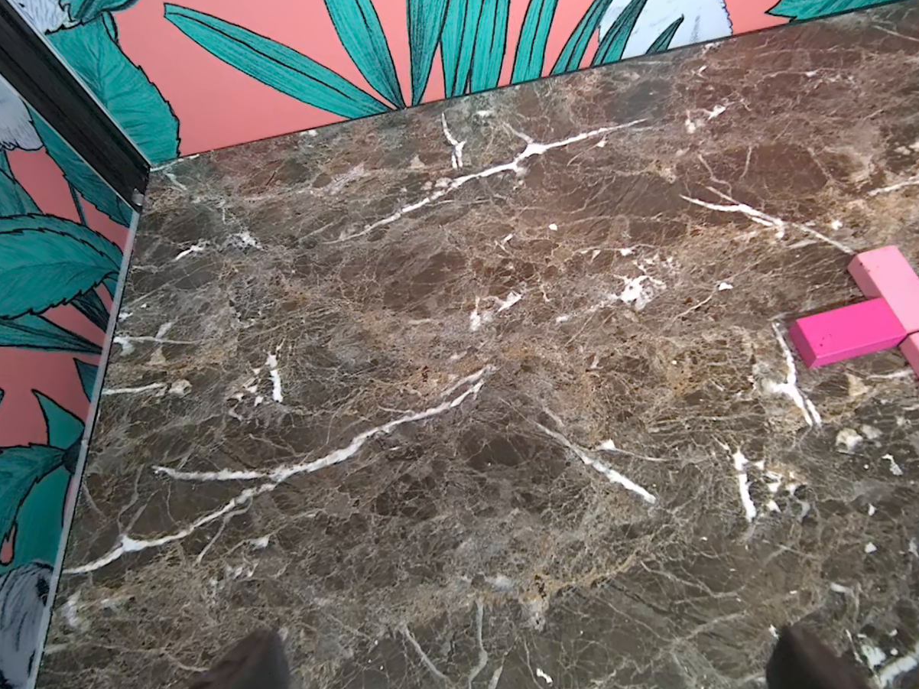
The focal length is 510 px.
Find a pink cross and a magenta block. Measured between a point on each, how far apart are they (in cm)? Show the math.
Pink cross: at (912, 315), depth ≈ 32.8 cm
Magenta block: at (851, 331), depth ≈ 32.7 cm
Offset in the image plane ≈ 4.1 cm
Depth offset = 32.8 − 32.7 = 0.1 cm
Straight-line distance = √(offset in the image plane² + depth offset²) = √(4.1² + 0.1²) = 4.1 cm
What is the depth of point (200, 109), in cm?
48.4
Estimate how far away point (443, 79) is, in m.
0.51
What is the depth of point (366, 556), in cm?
30.6
